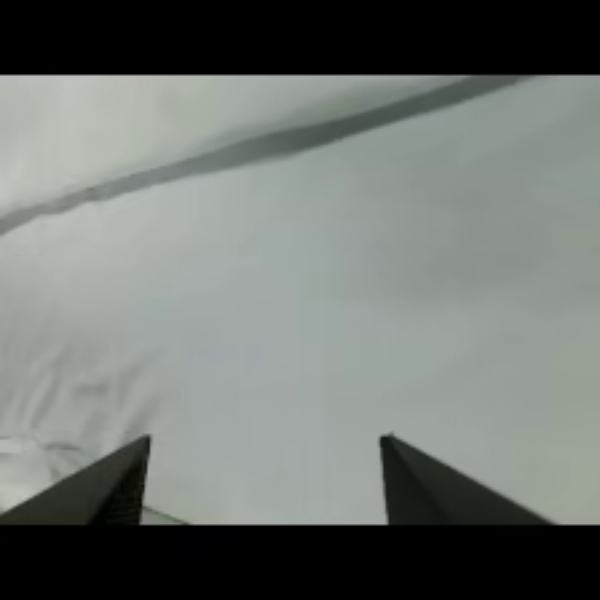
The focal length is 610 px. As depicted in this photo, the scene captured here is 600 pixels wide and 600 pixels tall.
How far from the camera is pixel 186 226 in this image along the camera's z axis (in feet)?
1.124

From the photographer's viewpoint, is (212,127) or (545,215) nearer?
(545,215)

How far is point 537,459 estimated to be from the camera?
0.230 meters

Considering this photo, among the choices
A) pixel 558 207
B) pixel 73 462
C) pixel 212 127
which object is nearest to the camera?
pixel 558 207

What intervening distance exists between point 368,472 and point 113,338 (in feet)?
0.672

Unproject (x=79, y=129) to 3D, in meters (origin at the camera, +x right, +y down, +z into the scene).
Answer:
(-0.117, -0.131, 0.395)

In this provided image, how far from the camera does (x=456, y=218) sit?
23.5 cm

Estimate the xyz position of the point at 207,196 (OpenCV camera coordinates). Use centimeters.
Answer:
(-2.8, -7.3, 32.8)

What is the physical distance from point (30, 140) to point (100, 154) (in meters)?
0.085

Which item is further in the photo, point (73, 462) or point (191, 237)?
point (73, 462)

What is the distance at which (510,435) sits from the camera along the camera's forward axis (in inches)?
9.25

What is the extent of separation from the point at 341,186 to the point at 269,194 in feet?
0.141

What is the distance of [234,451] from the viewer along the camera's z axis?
34.8 centimetres

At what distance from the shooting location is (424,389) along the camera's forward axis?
25.7 centimetres

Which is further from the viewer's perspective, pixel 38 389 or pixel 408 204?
pixel 38 389

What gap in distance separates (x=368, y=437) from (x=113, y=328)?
20.2cm

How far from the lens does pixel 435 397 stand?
254 mm

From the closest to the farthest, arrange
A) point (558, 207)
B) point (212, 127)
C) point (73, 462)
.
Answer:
point (558, 207), point (212, 127), point (73, 462)

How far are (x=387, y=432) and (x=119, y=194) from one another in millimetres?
221

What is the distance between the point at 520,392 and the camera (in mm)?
229

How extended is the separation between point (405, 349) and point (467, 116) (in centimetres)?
9.4

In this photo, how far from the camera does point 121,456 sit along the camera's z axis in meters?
0.174

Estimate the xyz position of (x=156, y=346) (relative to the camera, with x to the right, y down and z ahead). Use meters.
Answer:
(-0.065, 0.008, 0.381)
